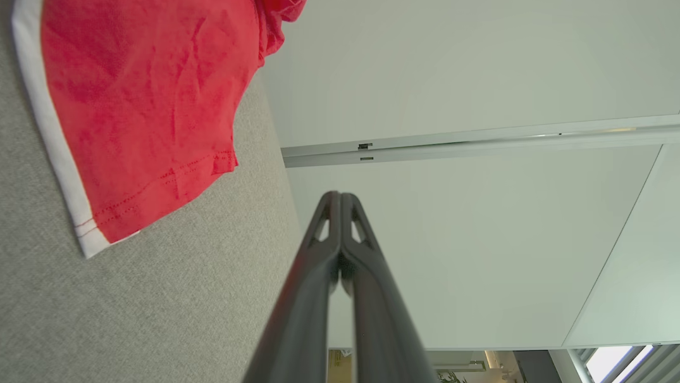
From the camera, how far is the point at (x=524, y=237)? 905 millimeters
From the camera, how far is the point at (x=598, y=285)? 1005 millimeters
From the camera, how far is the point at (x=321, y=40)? 628 millimeters
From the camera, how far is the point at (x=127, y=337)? 159 millimeters
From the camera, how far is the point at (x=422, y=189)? 831 millimeters
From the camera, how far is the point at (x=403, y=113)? 714 millimeters
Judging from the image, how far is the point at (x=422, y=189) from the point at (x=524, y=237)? 349 millimeters
